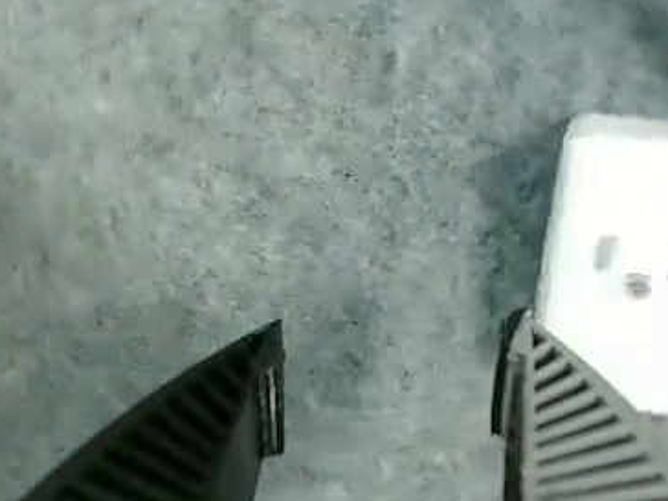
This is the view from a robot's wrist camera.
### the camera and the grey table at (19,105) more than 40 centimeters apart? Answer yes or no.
No.

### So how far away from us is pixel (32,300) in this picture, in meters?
About 0.206 meters.

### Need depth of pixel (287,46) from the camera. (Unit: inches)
About 6.5 inches.

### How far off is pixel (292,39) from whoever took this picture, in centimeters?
About 16.5 centimeters.

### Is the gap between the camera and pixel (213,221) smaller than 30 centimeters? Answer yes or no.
Yes.

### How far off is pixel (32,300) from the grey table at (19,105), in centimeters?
About 4.9 centimeters.

